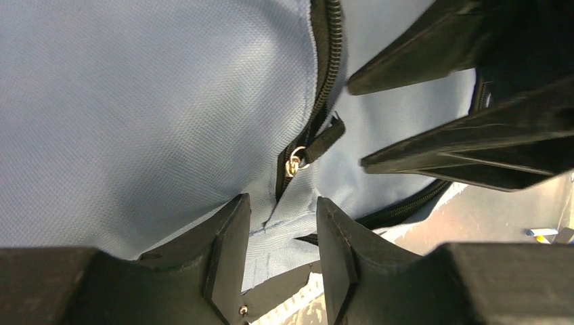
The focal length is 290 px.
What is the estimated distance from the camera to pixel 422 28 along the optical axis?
135 mm

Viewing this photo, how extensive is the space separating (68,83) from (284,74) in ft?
0.257

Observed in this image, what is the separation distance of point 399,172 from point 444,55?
2.58 inches

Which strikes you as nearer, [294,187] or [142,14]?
[142,14]

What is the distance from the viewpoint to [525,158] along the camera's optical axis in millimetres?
124

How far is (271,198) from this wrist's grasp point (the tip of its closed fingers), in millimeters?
8

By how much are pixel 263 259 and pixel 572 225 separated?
84.1cm

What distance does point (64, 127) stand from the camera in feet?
0.337

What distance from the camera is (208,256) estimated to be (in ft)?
0.239

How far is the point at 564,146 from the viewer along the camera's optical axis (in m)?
0.113

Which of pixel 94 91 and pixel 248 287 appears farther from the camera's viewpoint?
pixel 248 287

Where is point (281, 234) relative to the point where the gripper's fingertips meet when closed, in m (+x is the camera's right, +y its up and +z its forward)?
(0.000, -0.026, 0.032)

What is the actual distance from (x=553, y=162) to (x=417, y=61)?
75 mm

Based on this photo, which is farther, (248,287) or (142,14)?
(248,287)

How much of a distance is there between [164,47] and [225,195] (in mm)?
64

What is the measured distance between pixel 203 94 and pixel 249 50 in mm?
23

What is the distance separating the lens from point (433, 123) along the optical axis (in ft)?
0.768

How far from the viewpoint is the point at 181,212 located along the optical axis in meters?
0.122

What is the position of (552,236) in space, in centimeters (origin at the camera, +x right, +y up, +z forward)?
(59.0, -16.2, 64.2)

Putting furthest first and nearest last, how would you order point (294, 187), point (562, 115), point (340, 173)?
1. point (340, 173)
2. point (294, 187)
3. point (562, 115)

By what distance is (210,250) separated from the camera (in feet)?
0.256

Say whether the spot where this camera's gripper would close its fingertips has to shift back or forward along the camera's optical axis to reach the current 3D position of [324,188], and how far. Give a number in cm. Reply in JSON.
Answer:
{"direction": "forward", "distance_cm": 6.2}

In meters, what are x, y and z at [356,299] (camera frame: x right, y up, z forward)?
(0.016, -0.030, 0.065)

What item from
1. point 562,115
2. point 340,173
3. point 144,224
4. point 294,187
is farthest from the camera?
point 340,173

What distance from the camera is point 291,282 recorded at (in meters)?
0.318

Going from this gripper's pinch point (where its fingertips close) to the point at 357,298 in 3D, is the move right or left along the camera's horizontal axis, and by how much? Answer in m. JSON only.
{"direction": "right", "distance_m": 0.019}

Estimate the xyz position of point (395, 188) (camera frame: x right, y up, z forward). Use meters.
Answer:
(0.089, -0.021, 0.240)
